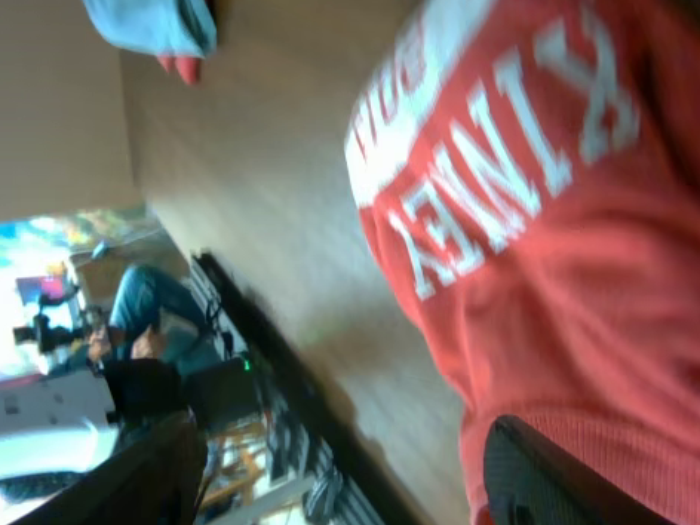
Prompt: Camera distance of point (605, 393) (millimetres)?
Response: about 155 mm

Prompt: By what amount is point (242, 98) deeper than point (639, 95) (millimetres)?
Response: about 288 mm

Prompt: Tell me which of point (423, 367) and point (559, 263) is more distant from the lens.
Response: point (423, 367)

